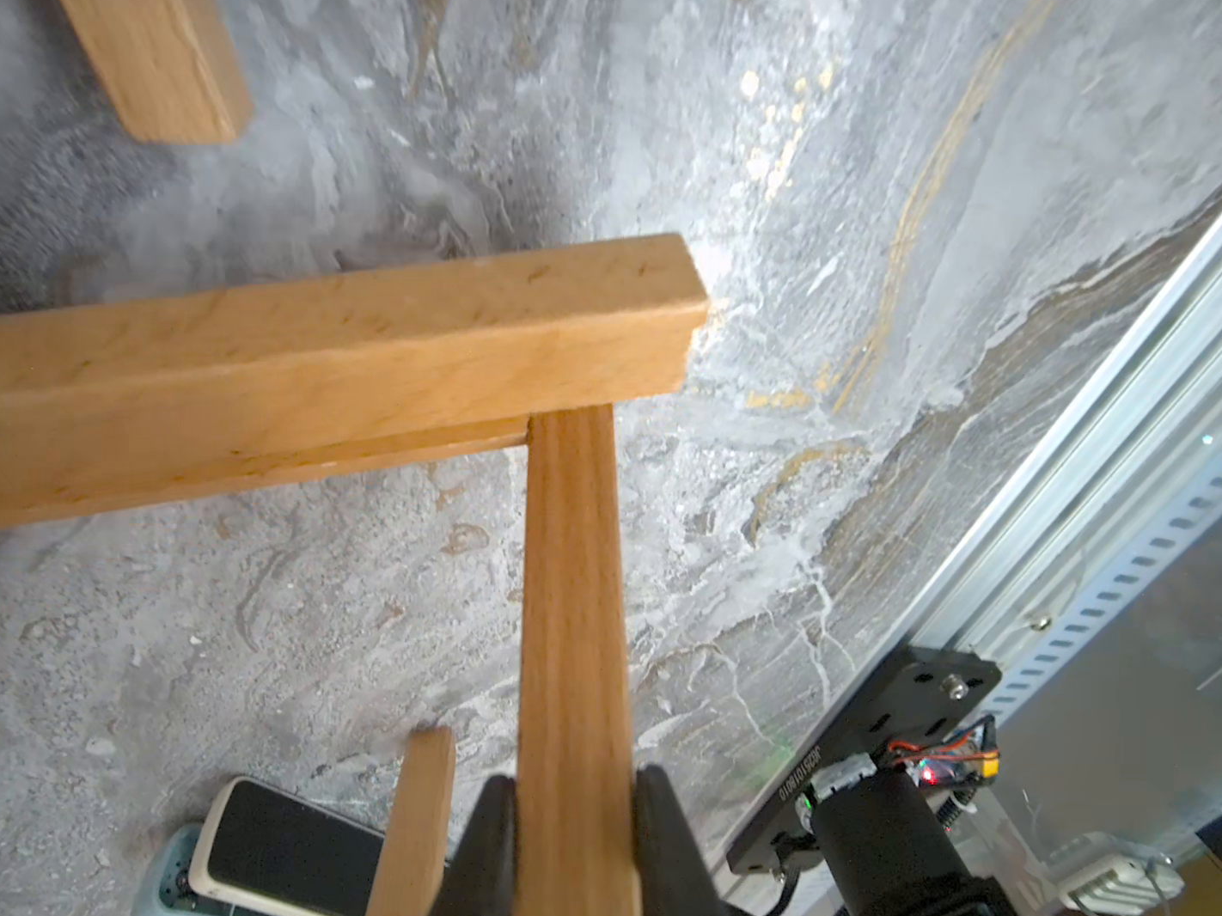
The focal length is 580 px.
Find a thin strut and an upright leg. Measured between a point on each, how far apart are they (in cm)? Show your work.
Thin strut: at (413, 832), depth ≈ 19.9 cm
Upright leg: at (571, 608), depth ≈ 10.1 cm
Gap across the image ≈ 11.0 cm
Depth gap = 19.9 - 10.1 = 9.8 cm
Straight-line distance = √(gap across the image² + depth gap²) = √(11.0² + 9.8²) = 14.7 cm
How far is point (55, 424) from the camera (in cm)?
10.2
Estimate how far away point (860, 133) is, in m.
0.151
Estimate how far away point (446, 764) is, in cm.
23.3
